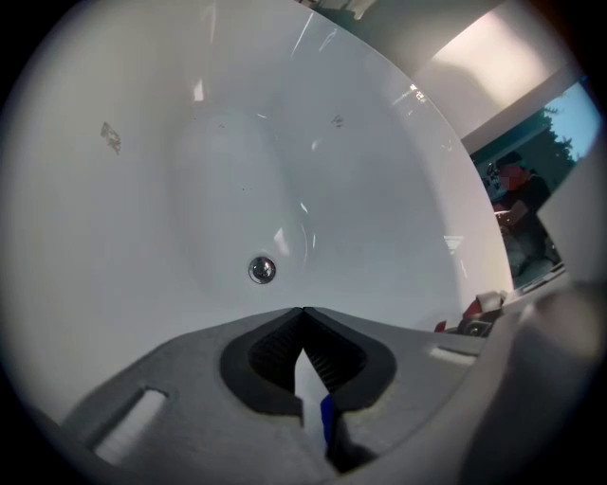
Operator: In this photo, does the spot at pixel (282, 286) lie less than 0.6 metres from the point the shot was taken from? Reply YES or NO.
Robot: YES
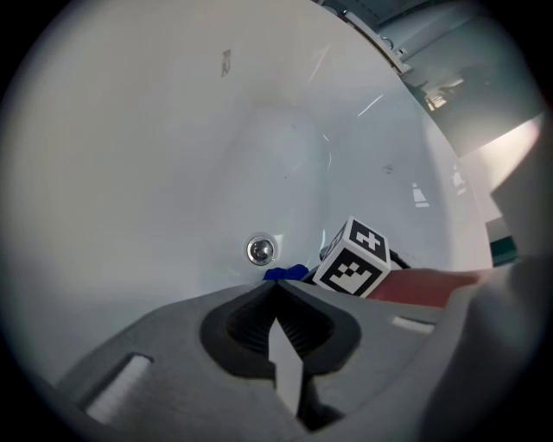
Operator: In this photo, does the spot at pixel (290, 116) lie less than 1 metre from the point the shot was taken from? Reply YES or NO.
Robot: YES
